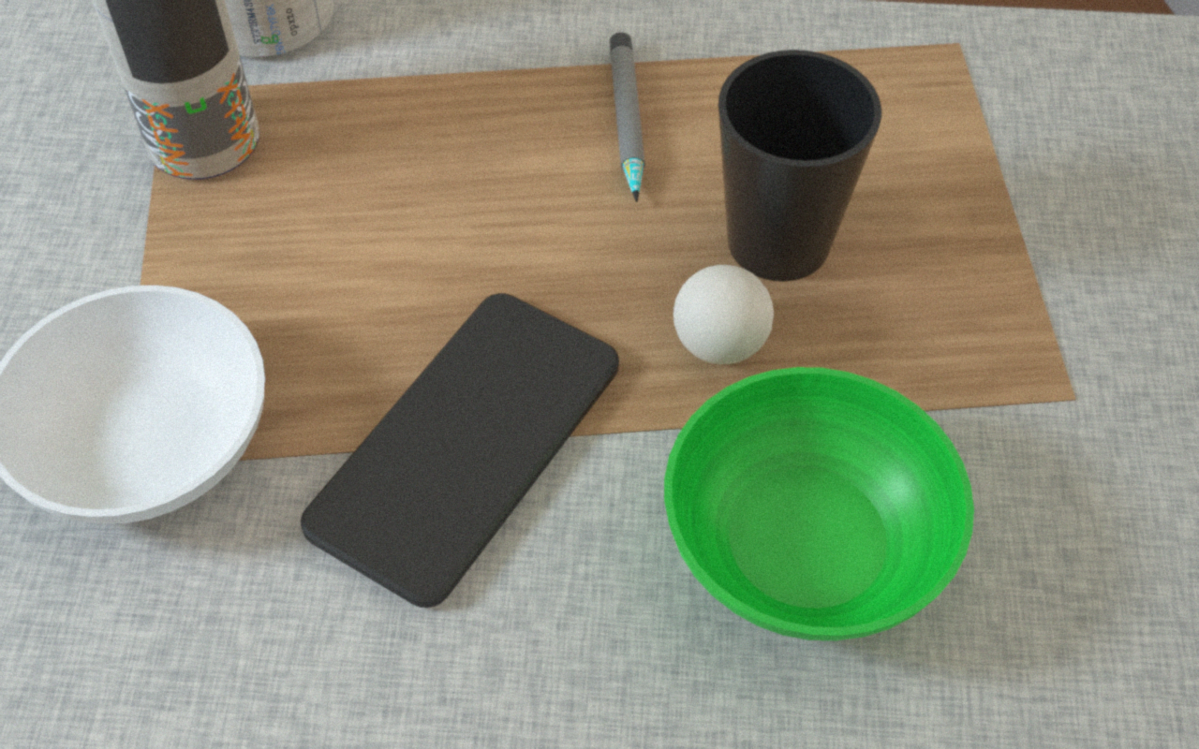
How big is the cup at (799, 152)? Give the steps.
Real size ≈ 9.9 cm
Edges: (799, 50), (799, 278)
Size in pixels = 278 - 50 = 228 px
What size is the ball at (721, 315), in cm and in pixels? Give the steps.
Real size ≈ 4.0 cm
Edges: (688, 349), (758, 279)
Size in pixels = sqrt((758 - 688)^2 + (349 - 279)^2) = 99 px
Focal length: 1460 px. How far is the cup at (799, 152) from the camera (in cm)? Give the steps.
Distance from the camera = focal length * real size / size in pixels = 1460 * 9.9 / 228 = 63.4 cm
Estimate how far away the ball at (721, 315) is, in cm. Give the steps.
Distance from the camera = focal length * real size / size in pixels = 1460 * 4.0 / 99 = 59.0 cm
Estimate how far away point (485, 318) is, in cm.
62.9
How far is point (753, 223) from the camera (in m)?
0.62
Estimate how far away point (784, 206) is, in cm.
60.0
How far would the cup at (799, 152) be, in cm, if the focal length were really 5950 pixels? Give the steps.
Distance from the camera = focal length * real size / size in pixels = 5950 * 9.9 / 228 = 258.4 cm
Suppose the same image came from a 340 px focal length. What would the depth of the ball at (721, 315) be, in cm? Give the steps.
Distance from the camera = focal length * real size / size in pixels = 340 * 4.0 / 99 = 13.7 cm
